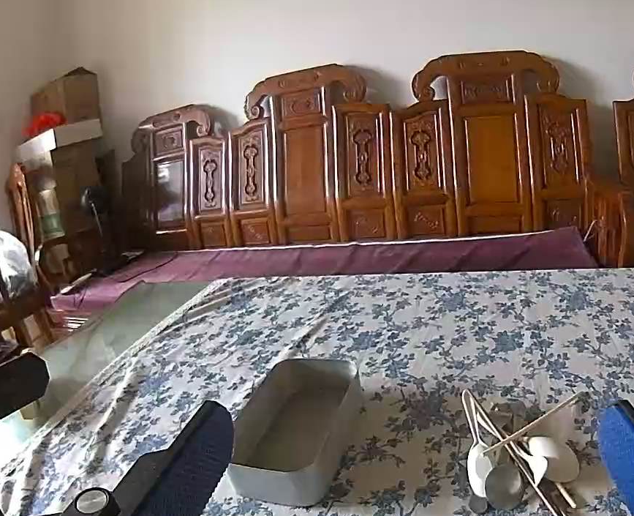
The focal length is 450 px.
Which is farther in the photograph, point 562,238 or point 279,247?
point 279,247

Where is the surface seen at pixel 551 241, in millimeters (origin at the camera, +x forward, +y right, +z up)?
(1267, 725, 57)

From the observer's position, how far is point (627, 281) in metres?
0.722

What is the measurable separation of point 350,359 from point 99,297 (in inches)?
49.67

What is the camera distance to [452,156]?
58.78 inches

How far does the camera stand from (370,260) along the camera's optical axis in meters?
1.419

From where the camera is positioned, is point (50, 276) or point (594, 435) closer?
point (594, 435)

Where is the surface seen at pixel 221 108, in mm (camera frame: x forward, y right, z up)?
(1896, -441, 651)

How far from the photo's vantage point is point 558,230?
1.359 m

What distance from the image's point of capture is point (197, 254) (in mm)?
1876

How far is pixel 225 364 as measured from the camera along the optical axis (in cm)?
73.9

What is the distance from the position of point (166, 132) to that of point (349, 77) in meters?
0.928

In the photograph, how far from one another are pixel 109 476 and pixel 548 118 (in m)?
1.544

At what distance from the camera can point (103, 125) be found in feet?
7.221

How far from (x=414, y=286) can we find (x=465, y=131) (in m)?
0.820

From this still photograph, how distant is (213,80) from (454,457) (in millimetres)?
1852

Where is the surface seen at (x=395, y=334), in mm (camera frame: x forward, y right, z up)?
(728, 128, -125)

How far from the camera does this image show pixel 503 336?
2.136ft

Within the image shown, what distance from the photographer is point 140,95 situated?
2.048 metres

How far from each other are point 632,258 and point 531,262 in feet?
1.128

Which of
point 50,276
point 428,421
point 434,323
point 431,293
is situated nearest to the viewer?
point 428,421

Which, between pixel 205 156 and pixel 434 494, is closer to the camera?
pixel 434 494

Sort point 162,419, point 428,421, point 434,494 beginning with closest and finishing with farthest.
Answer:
point 434,494 < point 428,421 < point 162,419
